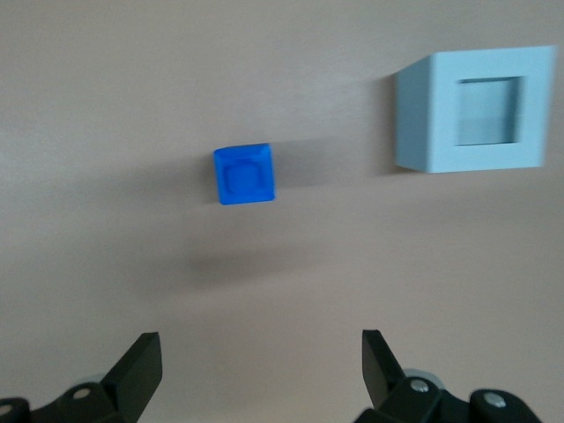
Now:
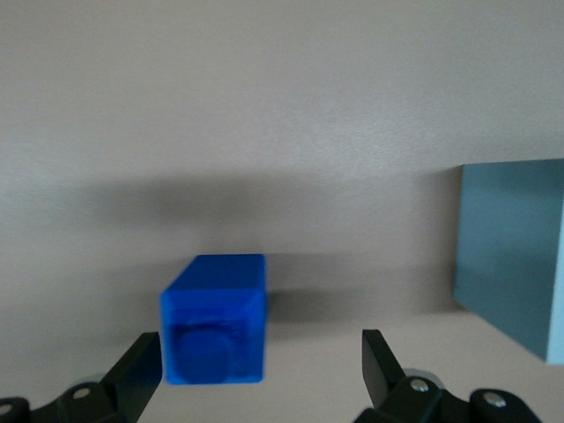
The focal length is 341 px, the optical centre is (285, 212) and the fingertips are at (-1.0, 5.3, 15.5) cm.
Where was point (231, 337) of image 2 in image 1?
[256, 166]
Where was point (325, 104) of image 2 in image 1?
[302, 38]
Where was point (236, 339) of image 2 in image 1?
[260, 169]
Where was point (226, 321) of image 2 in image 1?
[252, 160]
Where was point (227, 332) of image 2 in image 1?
[254, 164]
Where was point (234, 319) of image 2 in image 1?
[257, 160]
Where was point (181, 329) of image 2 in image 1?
[227, 167]
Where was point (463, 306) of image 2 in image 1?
[400, 164]
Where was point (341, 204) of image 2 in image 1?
[317, 105]
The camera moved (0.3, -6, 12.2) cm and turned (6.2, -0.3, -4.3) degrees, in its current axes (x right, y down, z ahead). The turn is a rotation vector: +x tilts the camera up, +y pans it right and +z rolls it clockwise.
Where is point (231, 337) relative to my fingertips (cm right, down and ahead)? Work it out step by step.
Match in image 1: (256, 166)
Lens distortion: small
With the camera's turn undone = (256, 166) rotated by (-6.2, 0.3, 4.3) degrees = (260, 201)
Shift in y = 201 - 337 = -136 px
Pixels from centre = 201 - 212 = -11 px
Depth = (focal length × move down - pixels from centre × move ahead) / shift = (341 × (-6) - (-11) × 12.2) / (-136) = (-2046 - (-134.2)) / (-136) = -1911.8 / (-136) = 14.1 cm
Right of the camera = (x - centre x) × depth / focal length = (231 - 285) × 14.1 / 341 = -2.2 cm
Down from the camera = (y - centre y) × depth / focal length = (337 - 212) × 14.1 / 341 = 5.2 cm
From the fingertips = (right, down, depth) - fingertips = (-2.2, 5.2, 14.1) - (-1.0, 5.3, 15.5) = (-1.2, -0.1, -1.4) cm
Between the fingers? yes
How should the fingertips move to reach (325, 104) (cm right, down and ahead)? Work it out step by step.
Match in image 1: (302, 38)
Lens distortion: small, but the point shifts too little to triangulate reliably
Depth ≈ 21.2 cm
Right of the camera = (x - centre x) × depth / focal length = (325 - 285) × 21.2 / 341 = 2.5 cm
Down from the camera = (y - centre y) × depth / focal length = (104 - 212) × 21.2 / 341 = -6.7 cm
From the fingertips = (right, down, depth) - fingertips = (2.5, -6.7, 21.2) - (-1.0, 5.3, 15.5) = (3.5, -12.0, 5.7) cm
Between the fingers? no
